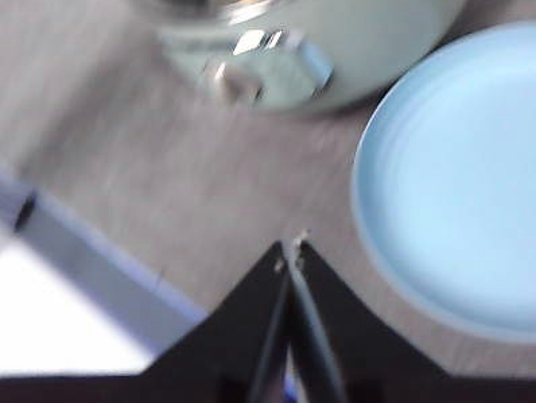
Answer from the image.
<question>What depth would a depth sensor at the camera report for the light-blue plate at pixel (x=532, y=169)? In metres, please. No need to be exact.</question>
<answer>0.37 m.</answer>
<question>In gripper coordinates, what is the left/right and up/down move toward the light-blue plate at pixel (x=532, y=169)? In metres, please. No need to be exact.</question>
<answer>Right by 0.15 m, then down by 0.08 m.</answer>
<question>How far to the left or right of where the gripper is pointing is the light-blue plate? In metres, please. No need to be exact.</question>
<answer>Right by 0.15 m.</answer>
